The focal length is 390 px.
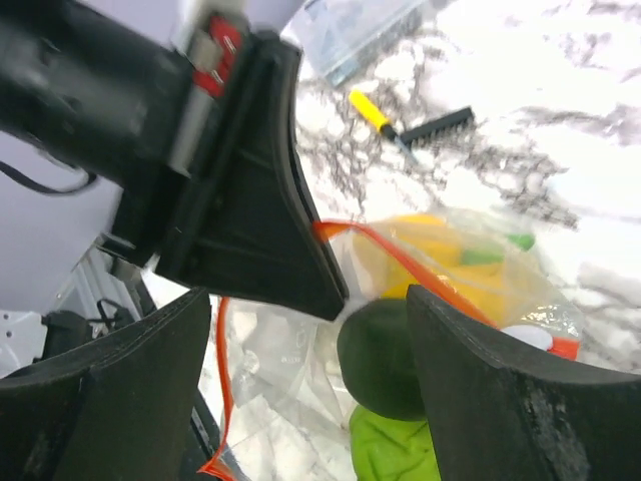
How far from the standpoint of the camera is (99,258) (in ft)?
2.266

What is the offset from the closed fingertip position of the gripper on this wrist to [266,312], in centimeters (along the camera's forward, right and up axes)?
(30.1, -5.8, -6.0)

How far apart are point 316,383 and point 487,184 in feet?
0.829

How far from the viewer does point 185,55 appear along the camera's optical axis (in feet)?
0.367

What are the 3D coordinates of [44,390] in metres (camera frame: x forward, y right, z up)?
(0.060, -0.043, -0.023)

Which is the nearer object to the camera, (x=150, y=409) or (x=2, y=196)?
(x=150, y=409)

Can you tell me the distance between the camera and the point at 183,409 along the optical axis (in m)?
0.117

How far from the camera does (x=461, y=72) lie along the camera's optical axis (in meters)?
0.434

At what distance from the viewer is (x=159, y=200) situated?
0.462ft

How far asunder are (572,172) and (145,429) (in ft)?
1.210

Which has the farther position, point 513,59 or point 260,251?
point 513,59

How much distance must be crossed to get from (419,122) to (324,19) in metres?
0.236

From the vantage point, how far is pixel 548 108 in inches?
14.47

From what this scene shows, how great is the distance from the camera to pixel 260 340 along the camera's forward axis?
17.39 inches

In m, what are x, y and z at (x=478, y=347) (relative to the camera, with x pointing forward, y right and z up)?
(0.085, 0.034, -0.023)

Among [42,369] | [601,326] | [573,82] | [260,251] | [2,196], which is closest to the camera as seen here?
[42,369]

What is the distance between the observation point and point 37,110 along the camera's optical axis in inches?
5.07

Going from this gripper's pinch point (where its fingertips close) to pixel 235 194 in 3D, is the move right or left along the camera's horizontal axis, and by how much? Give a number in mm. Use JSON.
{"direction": "left", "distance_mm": 28}

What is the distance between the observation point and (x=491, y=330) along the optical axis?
0.096 m

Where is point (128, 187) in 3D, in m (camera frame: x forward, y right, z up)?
(0.131, -0.065, 0.018)

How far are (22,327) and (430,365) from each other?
450 mm

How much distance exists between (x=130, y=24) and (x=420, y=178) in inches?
19.28

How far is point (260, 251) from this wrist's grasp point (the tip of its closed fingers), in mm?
31

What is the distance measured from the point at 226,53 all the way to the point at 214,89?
11 millimetres

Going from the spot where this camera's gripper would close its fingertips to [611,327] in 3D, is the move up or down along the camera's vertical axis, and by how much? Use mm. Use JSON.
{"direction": "down", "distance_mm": 42}

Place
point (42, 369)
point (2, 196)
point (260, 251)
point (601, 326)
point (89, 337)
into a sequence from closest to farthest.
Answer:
point (42, 369), point (260, 251), point (601, 326), point (89, 337), point (2, 196)
